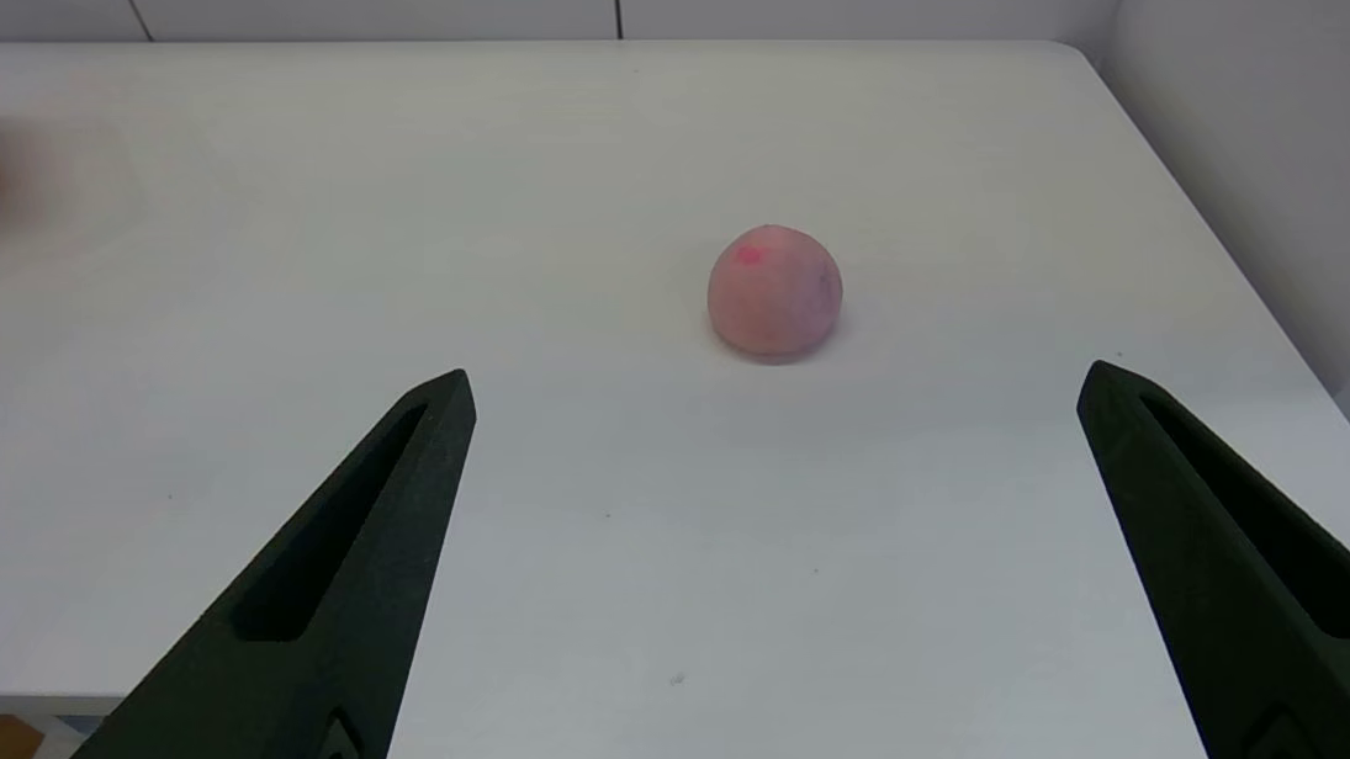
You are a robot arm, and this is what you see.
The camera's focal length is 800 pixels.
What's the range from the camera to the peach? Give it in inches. 13.7 inches
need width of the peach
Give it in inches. 2.4 inches
